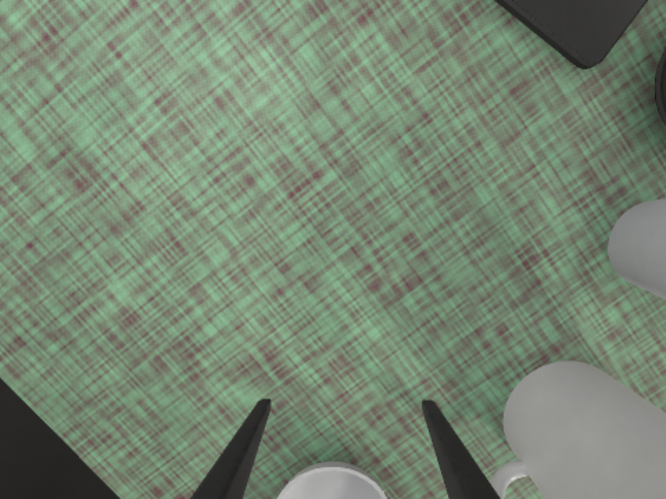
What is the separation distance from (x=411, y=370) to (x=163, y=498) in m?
0.217

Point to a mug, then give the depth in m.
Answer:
[612, 444], 0.169 m

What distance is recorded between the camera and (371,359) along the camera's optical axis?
24.7 centimetres

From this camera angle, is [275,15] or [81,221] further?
[81,221]

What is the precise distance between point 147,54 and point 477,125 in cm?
21.8

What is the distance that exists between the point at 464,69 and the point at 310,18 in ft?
0.340

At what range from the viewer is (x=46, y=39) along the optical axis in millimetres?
224

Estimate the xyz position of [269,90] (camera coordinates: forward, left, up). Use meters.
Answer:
(0.223, 0.040, 0.103)

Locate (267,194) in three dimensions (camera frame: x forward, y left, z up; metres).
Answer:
(0.233, 0.044, 0.037)

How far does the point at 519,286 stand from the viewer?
0.235 metres

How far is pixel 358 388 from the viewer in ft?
0.823

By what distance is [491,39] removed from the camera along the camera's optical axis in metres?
0.213

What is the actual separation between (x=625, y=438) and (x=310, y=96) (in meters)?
0.264

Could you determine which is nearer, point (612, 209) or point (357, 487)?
point (612, 209)

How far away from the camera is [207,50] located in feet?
0.724

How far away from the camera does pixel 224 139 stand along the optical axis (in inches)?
8.99

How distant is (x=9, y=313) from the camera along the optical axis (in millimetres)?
252
